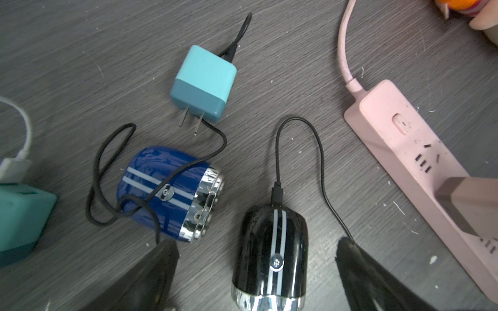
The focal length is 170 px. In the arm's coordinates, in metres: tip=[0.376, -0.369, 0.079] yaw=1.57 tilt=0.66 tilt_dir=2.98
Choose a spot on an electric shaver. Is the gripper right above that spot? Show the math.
Electric shaver: at (271, 250)
Going straight down, the gripper lands at: (248, 232)
Error right in the image ≈ 0.016 m
Error up in the image ≈ -0.010 m
Image right, in the arm's axes = (cos(yaw), sin(yaw)) = (cos(1.57), sin(1.57)) = (0.001, 1.000)
Image up, in the arm's axes = (-sin(yaw), cos(yaw)) = (-1.000, 0.001)
Move = error right * image right + error up * image up = 0.016 * (0.001, 1.000) + (-0.010) * (-1.000, 0.001) = (0.010, 0.016) m
Goal = tip + move = (0.376, -0.369) + (0.010, 0.016) = (0.386, -0.353) m
Distance to move = sqrt(0.010^2 + 0.016^2) = 0.019 m
Lined up (within 0.02 m)? 0.019 < 0.02, so yes
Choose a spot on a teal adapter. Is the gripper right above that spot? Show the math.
Teal adapter: at (201, 86)
Going straight down, the gripper lands at: (248, 232)
Error right in the image ≈ -0.036 m
Error up in the image ≈ 0.101 m
Image right, in the arm's axes = (cos(yaw), sin(yaw)) = (cos(1.57), sin(1.57)) = (0.001, 1.000)
Image up, in the arm's axes = (-sin(yaw), cos(yaw)) = (-1.000, 0.001)
Move = error right * image right + error up * image up = -0.036 * (0.001, 1.000) + 0.101 * (-1.000, 0.001) = (-0.101, -0.036) m
Goal = tip + move = (0.376, -0.369) + (-0.101, -0.036) = (0.275, -0.405) m
Distance to move = sqrt((-0.101)^2 + (-0.036)^2) = 0.107 m
Lined up (within 0.02 m)? 0.107 >= 0.02, so no
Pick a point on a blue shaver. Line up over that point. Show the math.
Blue shaver: at (173, 191)
Going straight down, the gripper lands at: (248, 232)
Error right in the image ≈ -0.052 m
Error up in the image ≈ 0.029 m
Image right, in the arm's axes = (cos(yaw), sin(yaw)) = (cos(1.57), sin(1.57)) = (0.001, 1.000)
Image up, in the arm's axes = (-sin(yaw), cos(yaw)) = (-1.000, 0.001)
Move = error right * image right + error up * image up = -0.052 * (0.001, 1.000) + 0.029 * (-1.000, 0.001) = (-0.029, -0.052) m
Goal = tip + move = (0.376, -0.369) + (-0.029, -0.052) = (0.347, -0.421) m
Distance to move = sqrt((-0.029)^2 + (-0.052)^2) = 0.060 m
Already lined up (within 0.02 m)? 0.060 >= 0.02, so no
